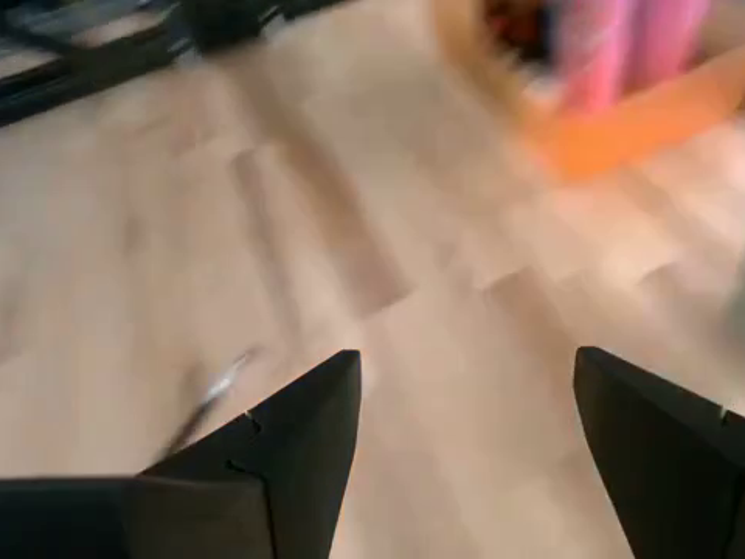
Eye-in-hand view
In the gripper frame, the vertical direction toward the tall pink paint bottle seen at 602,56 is up.
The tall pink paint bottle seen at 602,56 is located 13.5 inches from the end effector's fingertips.
